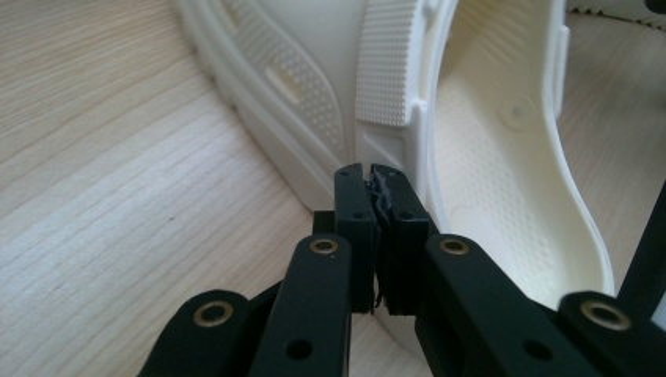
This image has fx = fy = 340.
i need the depth for the cream clog seen at (486,157)
A) 287 mm
B) 169 mm
B)
Find the distance between pixel (300,272) and the camera.
A) 108 mm
B) 65 mm
B)
What is the direct line distance between the cream clog seen at (486,157) and pixel (618,318)?
A) 428 mm
B) 121 mm
C) 64 mm
D) 227 mm
B)
